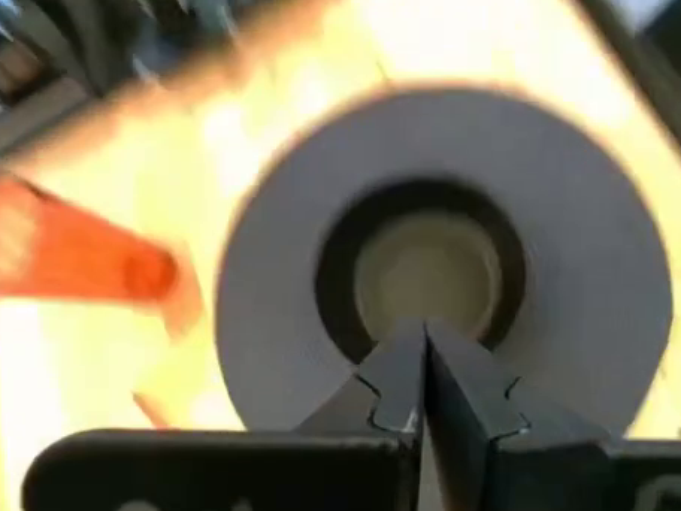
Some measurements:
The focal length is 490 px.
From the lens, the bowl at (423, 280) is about 40cm away.
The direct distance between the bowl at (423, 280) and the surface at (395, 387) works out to 33cm.
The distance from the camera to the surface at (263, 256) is 46cm.
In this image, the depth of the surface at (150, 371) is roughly 47cm.
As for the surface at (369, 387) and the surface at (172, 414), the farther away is the surface at (172, 414).
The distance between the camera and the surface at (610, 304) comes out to 35cm.
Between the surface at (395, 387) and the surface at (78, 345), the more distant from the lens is the surface at (78, 345).
